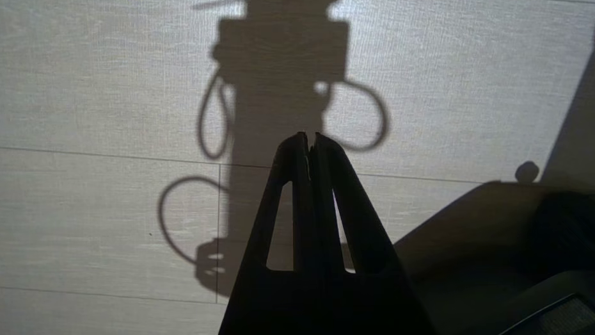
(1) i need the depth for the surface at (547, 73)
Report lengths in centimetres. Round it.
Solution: 44 centimetres
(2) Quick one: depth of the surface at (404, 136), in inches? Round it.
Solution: 18 inches
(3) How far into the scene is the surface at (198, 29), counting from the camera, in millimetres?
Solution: 406 millimetres
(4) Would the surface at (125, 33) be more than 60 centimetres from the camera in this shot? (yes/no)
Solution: no
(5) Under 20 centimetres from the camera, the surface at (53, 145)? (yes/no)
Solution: no
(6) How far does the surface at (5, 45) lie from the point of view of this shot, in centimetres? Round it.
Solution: 40 centimetres
